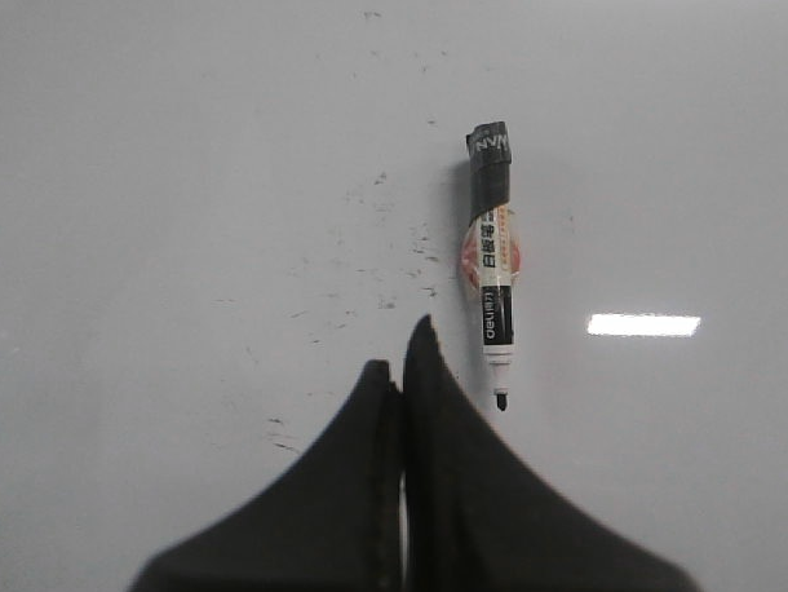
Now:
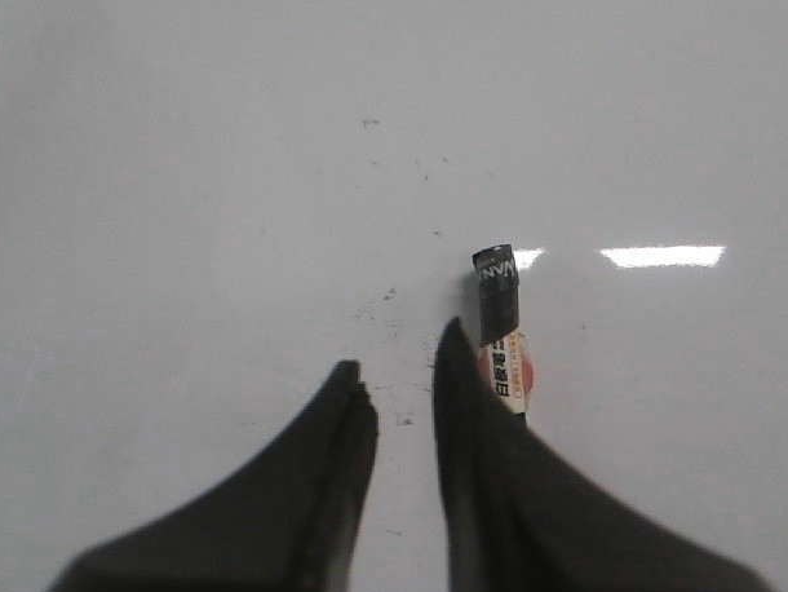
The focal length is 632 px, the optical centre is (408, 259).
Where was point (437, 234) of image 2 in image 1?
[431, 123]
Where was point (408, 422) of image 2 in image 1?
[391, 305]
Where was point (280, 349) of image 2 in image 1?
[266, 228]
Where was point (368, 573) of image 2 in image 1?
hidden
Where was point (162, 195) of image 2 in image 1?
[158, 73]
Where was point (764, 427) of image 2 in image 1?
[751, 323]
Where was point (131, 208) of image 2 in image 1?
[125, 84]
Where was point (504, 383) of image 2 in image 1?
[491, 254]
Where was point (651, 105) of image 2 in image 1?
[645, 11]
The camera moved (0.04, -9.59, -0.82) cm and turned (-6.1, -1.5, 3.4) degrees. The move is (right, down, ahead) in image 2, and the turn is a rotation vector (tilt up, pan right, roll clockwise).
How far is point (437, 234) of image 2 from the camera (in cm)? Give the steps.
Match in image 1: (431, 123)
Lens distortion: small
With the camera's turn undone = (431, 123) rotated by (6.1, 1.5, -3.4) degrees = (438, 49)
Disparity in y = 49 − 234 = -185 px
Pixels from centre = 49 − 259 = -210 px
Depth = (focal length × move down − pixels from centre × move ahead) ÷ disparity = (632 × (-9.59) − (-210) × (-0.82)) ÷ (-185) = (-6060.88 − 172.2) ÷ (-185) = -6233.08 ÷ (-185) = 33.7 cm
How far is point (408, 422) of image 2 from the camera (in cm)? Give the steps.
Match in image 1: (391, 305)
Lens distortion: small
With the camera's turn undone = (391, 305) rotated by (6.1, 1.5, -3.4) degrees = (408, 238)
Disparity in y = 238 − 422 = -184 px
Pixels from centre = 238 − 259 = -21 px
Depth = (focal length × move down − pixels from centre × move ahead) ÷ disparity = (632 × (-9.59) − (-21) × (-0.82)) ÷ (-184) = (-6060.88 − 17.22) ÷ (-184) = -6078.1 ÷ (-184) = 33.0 cm
